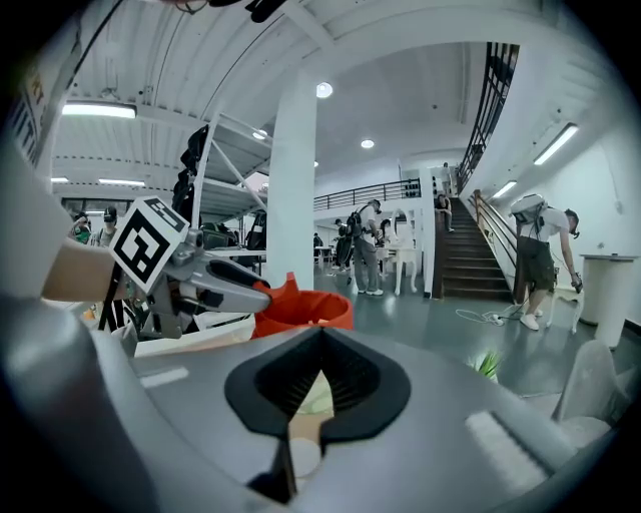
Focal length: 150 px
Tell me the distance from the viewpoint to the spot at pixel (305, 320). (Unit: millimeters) 341mm or so.
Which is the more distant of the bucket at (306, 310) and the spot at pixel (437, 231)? Probably the spot at pixel (437, 231).
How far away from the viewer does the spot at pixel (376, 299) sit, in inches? The depth is 85.9in.
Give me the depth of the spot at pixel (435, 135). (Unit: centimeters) That's 398.2cm.
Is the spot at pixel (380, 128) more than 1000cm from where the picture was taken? no
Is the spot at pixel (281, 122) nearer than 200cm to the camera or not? yes
